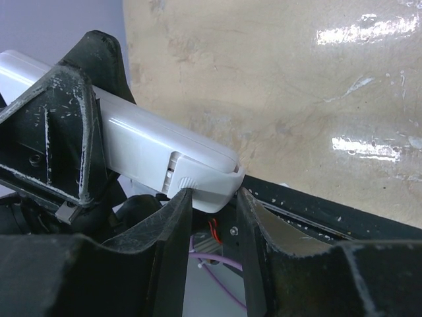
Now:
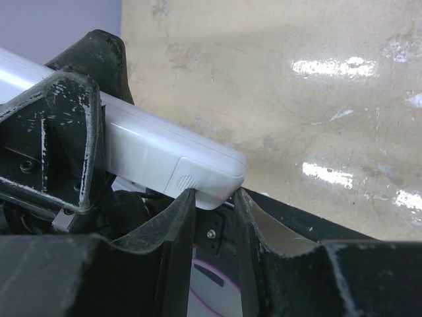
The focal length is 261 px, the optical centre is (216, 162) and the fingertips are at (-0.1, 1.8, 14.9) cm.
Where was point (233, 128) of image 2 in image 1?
[242, 117]
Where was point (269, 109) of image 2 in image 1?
[277, 92]
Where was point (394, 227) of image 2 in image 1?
out of view
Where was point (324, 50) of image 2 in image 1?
[329, 12]
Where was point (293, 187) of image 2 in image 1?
[313, 174]
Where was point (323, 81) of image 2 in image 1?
[332, 50]
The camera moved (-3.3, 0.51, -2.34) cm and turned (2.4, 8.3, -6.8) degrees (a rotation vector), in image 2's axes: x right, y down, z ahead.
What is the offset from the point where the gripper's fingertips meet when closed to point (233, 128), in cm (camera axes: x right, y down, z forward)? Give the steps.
In image 1: (242, 117)
Lens distortion: small
With the camera's turn undone = (242, 117) rotated by (-2.4, -8.3, 6.8) degrees = (209, 130)
Shift in x = 209 − 233 = -24 px
Pixels from centre = 209 − 216 = -7 px
Depth = (focal length × move right − pixels from centre × move ahead) / shift = (261 × (-3.3) − (-7) × (-2.34)) / (-24) = (-861.3 − 16.38) / (-24) = -877.68 / (-24) = 36.6 cm
Right of the camera = (x − centre x) × depth / focal length = (233 − 216) × 36.6 / 261 = 2.4 cm
Down from the camera = (y − centre y) × depth / focal length = (128 − 162) × 36.6 / 261 = -4.8 cm
Offset = (right, down, depth) − fingertips = (2.4, -4.8, 36.6) − (-0.1, 1.8, 14.9) = (2.5, -6.6, 21.7) cm
Between the fingers? no
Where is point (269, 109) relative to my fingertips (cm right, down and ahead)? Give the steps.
In image 1: (277, 92)
Lens distortion: small
With the camera's turn undone = (277, 92) rotated by (-2.4, -8.3, 6.8) degrees = (245, 110)
Shift in x = 245 − 269 = -24 px
Pixels from centre = 245 − 216 = 29 px
Depth = (focal length × move right − pixels from centre × move ahead) / shift = (261 × (-3.3) − 29 × (-2.34)) / (-24) = (-861.3 − (-67.86)) / (-24) = -793.44 / (-24) = 33.1 cm
Right of the camera = (x − centre x) × depth / focal length = (269 − 216) × 33.1 / 261 = 6.7 cm
Down from the camera = (y − centre y) × depth / focal length = (109 − 162) × 33.1 / 261 = -6.7 cm
Offset = (right, down, depth) − fingertips = (6.7, -6.7, 33.1) − (-0.1, 1.8, 14.9) = (6.8, -8.5, 18.2) cm
Between the fingers? no
